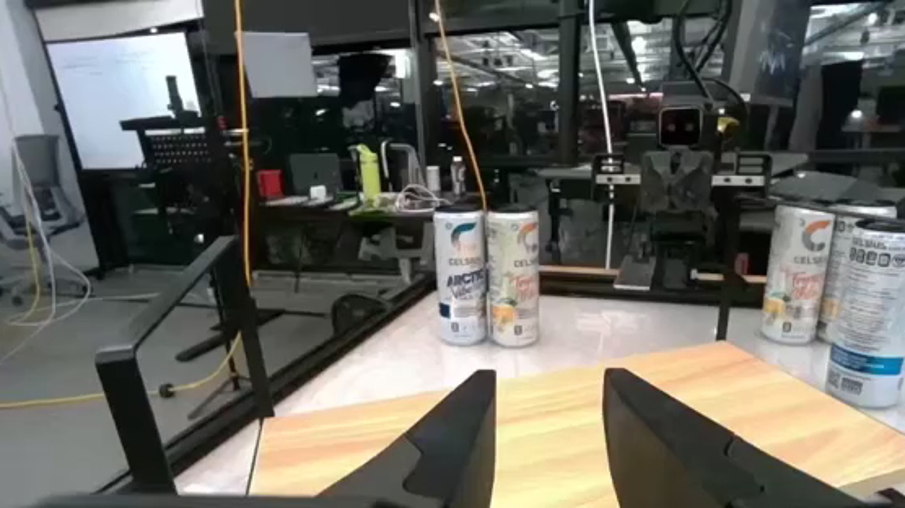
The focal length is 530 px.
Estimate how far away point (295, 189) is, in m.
2.78
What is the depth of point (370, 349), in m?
0.62
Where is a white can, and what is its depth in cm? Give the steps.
Pixel: (454, 218)
Opposite edges: (457, 205), (465, 343)
Span in the image = √((465 − 457)² + (343 − 205)²) = 138 px
Actual span ≈ 16.0 cm
Distance = focal length × actual span / span in the image = 530 × 16.0 / 138 = 61.4 cm
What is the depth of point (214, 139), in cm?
227.8
